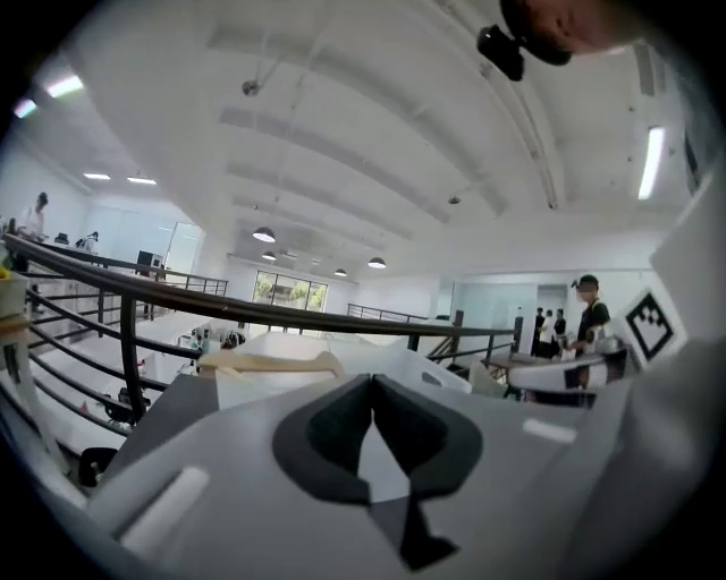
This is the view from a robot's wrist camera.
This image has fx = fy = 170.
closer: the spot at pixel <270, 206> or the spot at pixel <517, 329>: The spot at pixel <517, 329>
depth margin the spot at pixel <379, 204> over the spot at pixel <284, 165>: 1.18 metres
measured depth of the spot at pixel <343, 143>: 2.50 metres
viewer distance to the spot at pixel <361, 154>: 2.74 metres
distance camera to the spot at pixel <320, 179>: 3.42 metres
